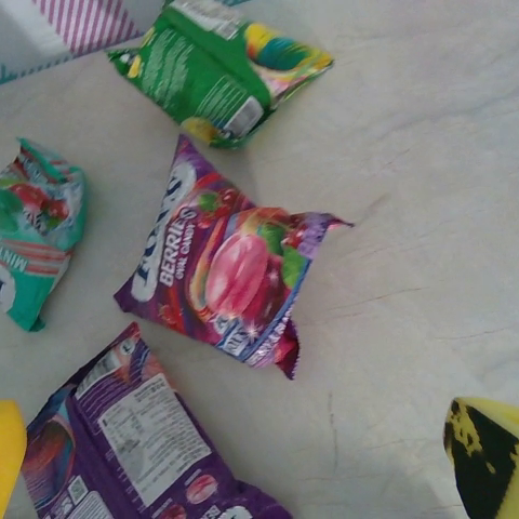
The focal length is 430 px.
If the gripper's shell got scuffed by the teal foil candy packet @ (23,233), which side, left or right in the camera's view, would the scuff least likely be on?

right

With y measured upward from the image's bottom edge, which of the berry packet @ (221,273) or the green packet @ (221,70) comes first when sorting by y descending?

the green packet

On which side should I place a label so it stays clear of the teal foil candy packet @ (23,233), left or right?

right

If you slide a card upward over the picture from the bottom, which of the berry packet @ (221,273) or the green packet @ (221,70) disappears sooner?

the berry packet

